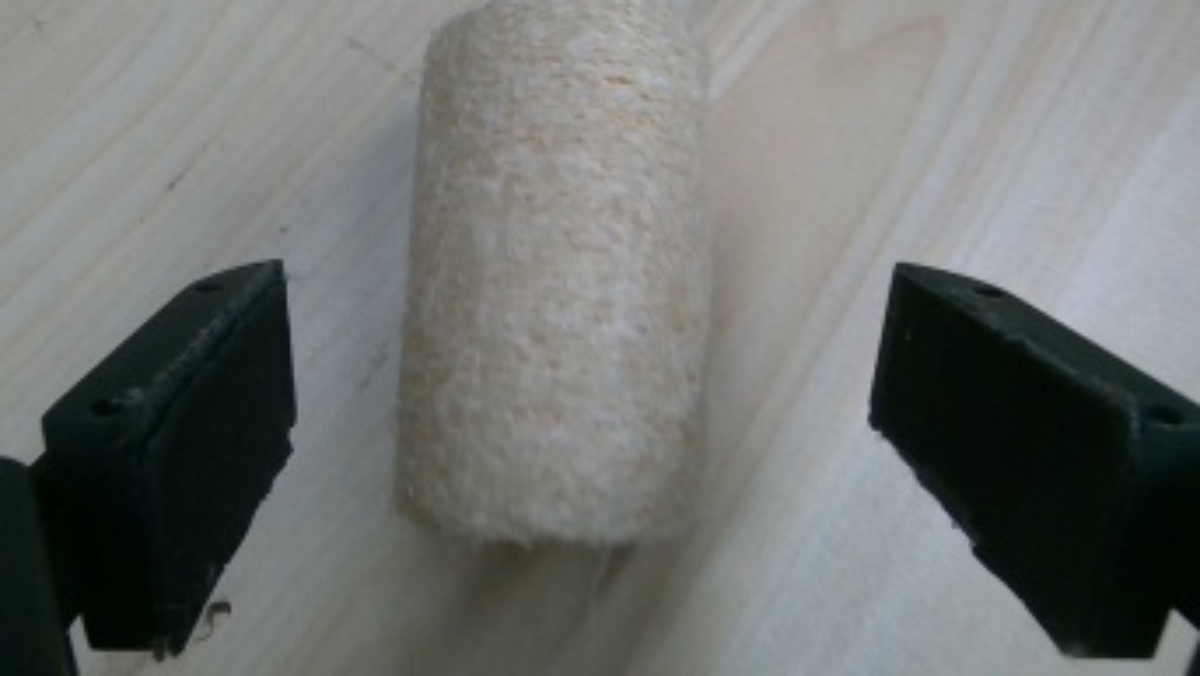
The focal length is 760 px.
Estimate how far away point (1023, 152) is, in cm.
15.3
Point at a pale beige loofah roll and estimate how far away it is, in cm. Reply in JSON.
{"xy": [558, 264], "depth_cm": 10.1}
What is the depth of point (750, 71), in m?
0.160
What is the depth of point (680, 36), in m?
0.116
